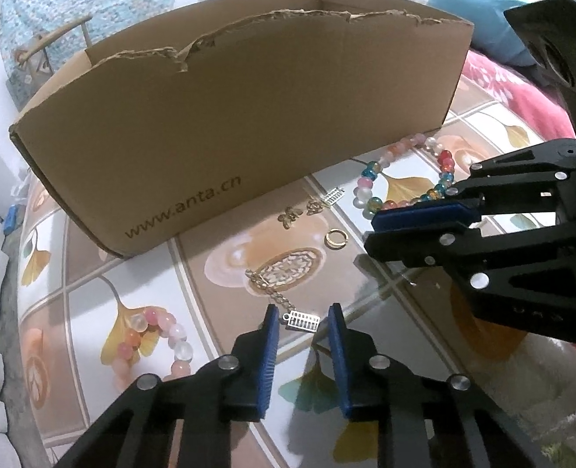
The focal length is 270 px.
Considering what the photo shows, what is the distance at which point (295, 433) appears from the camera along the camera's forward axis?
0.098m

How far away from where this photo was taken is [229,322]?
132mm

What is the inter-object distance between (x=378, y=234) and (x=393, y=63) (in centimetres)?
11.2

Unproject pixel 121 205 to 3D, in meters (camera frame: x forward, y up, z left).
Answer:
(0.124, 0.016, 0.090)

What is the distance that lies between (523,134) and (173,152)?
1.160 feet

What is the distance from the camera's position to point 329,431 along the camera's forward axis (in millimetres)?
98

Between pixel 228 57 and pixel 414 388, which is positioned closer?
pixel 414 388

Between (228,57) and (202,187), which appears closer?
(228,57)

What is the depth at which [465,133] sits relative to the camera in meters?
0.220

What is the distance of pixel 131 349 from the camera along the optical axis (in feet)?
0.406

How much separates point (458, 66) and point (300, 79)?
15.6 centimetres

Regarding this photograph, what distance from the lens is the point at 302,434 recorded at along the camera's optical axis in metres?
0.097

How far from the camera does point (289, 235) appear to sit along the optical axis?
161 mm

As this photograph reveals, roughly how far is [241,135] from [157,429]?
0.133m

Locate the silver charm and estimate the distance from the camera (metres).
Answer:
(301,321), 0.130 metres

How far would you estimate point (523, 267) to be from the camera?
0.217 feet

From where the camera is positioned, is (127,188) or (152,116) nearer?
(152,116)

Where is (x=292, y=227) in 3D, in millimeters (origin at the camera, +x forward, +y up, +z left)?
(164, 4, -3)
